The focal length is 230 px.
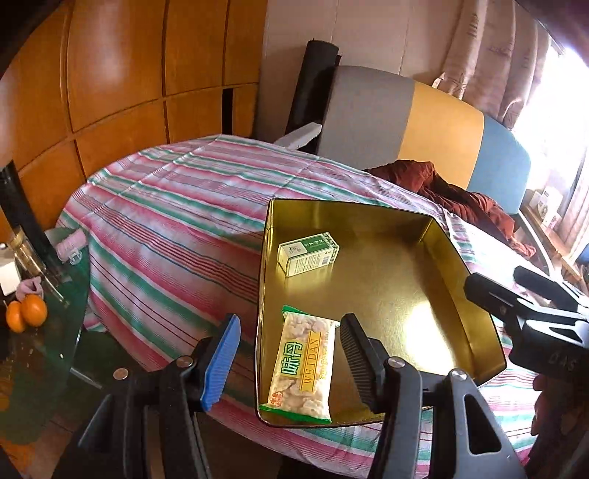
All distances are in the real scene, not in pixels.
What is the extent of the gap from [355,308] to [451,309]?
0.505 ft

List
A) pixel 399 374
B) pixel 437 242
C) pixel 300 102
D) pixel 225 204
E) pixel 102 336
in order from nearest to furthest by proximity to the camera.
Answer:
pixel 399 374 < pixel 102 336 < pixel 437 242 < pixel 225 204 < pixel 300 102

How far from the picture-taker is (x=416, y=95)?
0.699 metres

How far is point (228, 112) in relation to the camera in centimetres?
97.2

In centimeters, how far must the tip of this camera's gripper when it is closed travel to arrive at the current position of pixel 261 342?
10.2

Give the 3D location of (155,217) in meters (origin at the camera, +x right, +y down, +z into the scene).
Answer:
(-0.234, -0.069, 0.341)

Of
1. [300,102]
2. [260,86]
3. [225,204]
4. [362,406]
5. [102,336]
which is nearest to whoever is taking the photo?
[362,406]

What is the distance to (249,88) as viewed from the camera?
1.026 m

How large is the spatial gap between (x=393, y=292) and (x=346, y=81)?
1013mm

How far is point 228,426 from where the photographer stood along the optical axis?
155mm

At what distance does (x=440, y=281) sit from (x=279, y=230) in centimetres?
26.2

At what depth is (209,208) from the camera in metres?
0.368

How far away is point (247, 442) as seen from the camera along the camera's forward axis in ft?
0.483

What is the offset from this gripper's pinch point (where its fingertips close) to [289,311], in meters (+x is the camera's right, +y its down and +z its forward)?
(0.000, 0.020, 0.097)

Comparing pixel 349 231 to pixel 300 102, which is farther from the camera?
pixel 300 102

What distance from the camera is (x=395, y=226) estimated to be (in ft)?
1.117

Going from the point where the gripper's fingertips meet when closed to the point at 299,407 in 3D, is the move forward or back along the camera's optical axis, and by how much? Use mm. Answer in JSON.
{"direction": "forward", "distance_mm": 25}

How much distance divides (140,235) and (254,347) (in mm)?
278

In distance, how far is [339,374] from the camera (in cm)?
19.9

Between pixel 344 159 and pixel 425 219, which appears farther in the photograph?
pixel 344 159

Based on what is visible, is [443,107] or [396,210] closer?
[396,210]

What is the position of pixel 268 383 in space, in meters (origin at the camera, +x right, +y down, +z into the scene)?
(-0.019, 0.115, 0.184)

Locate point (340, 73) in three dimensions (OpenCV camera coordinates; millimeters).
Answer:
(240, -866, 784)

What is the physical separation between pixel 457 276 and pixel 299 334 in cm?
24.5

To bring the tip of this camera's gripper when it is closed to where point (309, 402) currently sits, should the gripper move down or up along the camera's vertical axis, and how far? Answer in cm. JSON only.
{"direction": "down", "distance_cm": 8.4}

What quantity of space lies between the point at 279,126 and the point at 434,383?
1491 millimetres

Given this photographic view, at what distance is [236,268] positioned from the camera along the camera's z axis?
0.924 ft
